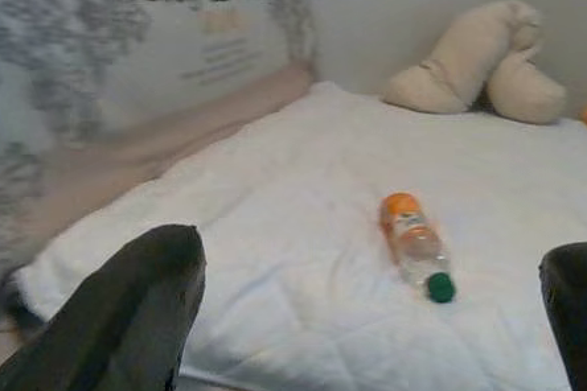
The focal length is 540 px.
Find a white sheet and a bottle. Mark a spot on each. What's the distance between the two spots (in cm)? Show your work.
White sheet: pixel (311, 320), depth ~ 54.5 cm
Bottle: pixel (417, 247), depth ~ 62.6 cm
Gap across the image ~ 13.7 cm
Depth gap = 62.6 - 54.5 = 8.1 cm
Straight-line distance = sqrt(gap across the image**2 + depth gap**2) = sqrt(13.7**2 + 8.1**2) = 15.9 cm
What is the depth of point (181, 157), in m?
0.896
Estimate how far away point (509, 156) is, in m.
1.049
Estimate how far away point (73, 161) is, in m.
0.696
